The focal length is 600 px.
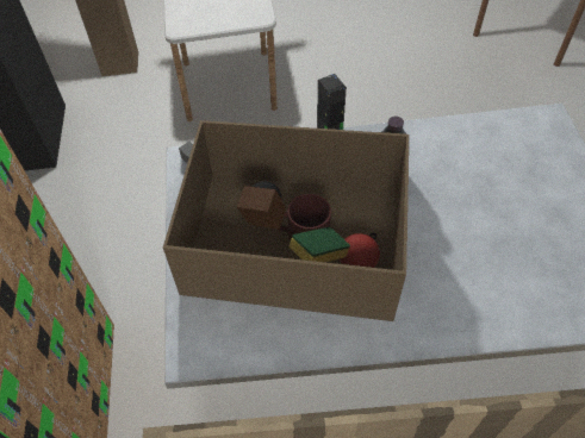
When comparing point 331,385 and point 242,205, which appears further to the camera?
point 331,385

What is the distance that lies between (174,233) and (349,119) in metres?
1.708

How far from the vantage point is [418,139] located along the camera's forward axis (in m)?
1.359

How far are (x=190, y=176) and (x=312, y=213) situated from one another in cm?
26.1

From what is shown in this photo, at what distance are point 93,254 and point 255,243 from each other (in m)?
1.257

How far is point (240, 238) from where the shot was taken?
1.211 meters

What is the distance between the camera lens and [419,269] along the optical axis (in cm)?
117.0

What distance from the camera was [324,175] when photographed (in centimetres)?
125.9

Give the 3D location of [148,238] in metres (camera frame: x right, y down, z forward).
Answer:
(-0.558, 0.076, 2.289)

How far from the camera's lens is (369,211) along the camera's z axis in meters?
1.246

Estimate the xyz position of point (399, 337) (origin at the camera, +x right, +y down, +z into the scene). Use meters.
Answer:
(0.187, 0.209, 1.091)

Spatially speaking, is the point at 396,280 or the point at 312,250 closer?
the point at 396,280

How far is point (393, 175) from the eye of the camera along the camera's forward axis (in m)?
1.233

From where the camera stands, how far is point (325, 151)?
119.8cm

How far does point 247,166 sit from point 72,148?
158.7 cm

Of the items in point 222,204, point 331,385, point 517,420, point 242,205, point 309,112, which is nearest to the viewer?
point 517,420

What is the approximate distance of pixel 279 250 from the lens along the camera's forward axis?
1194 mm
